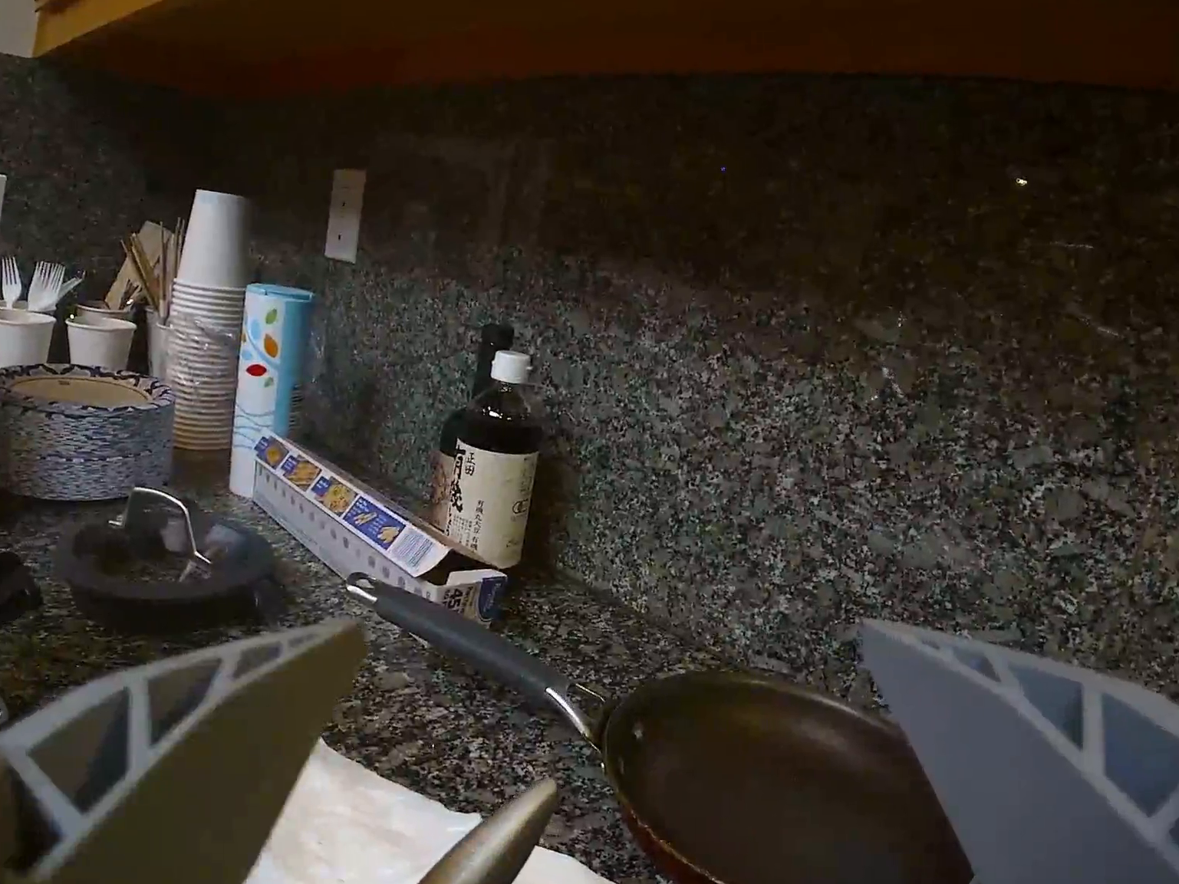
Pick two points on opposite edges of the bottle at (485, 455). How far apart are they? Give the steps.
Physical span ≈ 6.6 cm
Edge pixels: (456, 450), (537, 465)
Span in pixels = √((537 - 456)² + (465 - 450)²) = 82 px
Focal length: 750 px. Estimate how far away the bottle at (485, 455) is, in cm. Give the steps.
Distance = focal length × physical span / span in pixels = 750 × 6.6 / 82 = 60.4 cm
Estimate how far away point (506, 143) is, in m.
0.723
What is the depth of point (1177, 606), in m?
0.399
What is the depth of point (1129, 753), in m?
0.066
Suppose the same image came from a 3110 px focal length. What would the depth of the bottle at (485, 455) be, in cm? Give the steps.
Distance = focal length × physical span / span in pixels = 3110 × 6.6 / 82 = 250.3 cm
